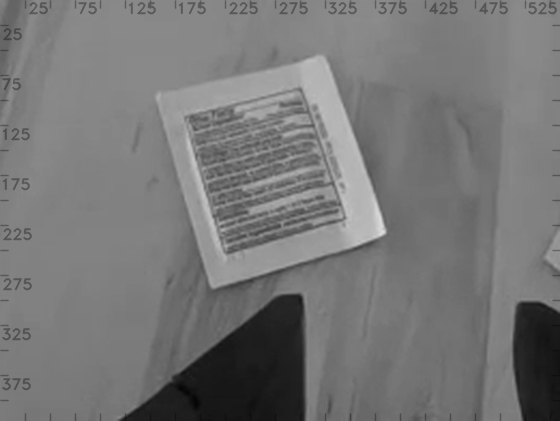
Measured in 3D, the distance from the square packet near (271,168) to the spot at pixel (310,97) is 24 mm.
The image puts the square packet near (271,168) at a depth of 192 mm.
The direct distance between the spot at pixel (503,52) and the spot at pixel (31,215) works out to 143 mm.
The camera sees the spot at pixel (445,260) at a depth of 188 mm.
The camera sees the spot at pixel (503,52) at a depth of 207 mm.
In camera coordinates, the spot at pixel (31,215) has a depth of 188 mm.
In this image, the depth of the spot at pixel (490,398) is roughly 177 mm.
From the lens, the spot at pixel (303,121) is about 196 mm away.
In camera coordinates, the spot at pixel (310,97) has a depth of 198 mm.
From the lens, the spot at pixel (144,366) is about 178 mm away.
